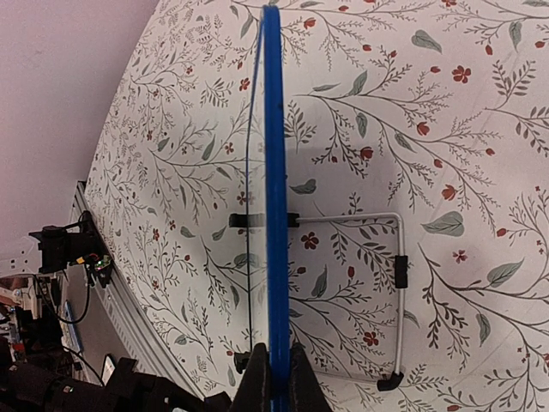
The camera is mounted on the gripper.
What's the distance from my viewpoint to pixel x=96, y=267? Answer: 49.7cm.
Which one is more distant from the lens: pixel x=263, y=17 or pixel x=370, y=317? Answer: Pixel x=370, y=317.
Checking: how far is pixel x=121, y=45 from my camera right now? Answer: 54.1cm.
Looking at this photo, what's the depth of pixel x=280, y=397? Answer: 7.3cm.
